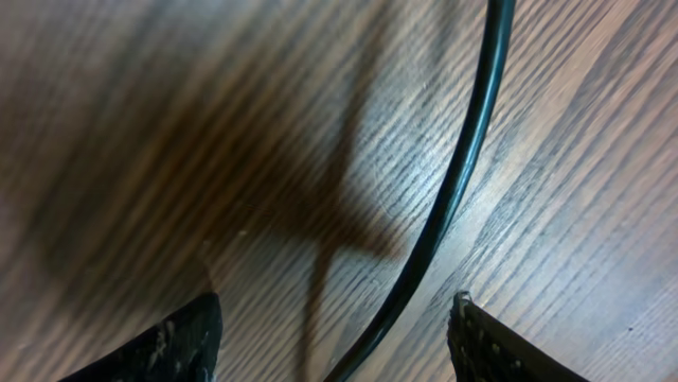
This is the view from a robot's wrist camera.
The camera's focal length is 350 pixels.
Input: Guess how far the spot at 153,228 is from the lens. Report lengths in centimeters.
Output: 8.9cm
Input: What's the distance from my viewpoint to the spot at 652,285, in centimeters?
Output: 14.6cm
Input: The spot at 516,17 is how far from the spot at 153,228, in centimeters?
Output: 11.0cm
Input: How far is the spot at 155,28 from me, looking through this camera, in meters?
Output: 0.072m
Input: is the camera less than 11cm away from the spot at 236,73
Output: Yes
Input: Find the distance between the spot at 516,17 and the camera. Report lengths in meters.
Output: 0.089m
